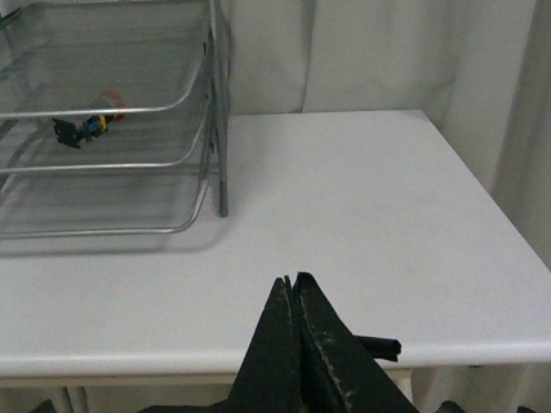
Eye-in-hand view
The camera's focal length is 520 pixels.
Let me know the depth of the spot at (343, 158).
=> 0.69 meters.
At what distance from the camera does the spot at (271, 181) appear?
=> 0.64 meters.
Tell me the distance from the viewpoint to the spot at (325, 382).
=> 0.07 meters.
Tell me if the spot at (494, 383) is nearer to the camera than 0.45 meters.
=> No.
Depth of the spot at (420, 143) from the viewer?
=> 0.72 meters.
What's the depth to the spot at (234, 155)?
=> 0.69 meters.
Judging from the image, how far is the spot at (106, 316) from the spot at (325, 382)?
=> 0.42 meters.
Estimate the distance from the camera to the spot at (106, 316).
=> 0.46 meters.
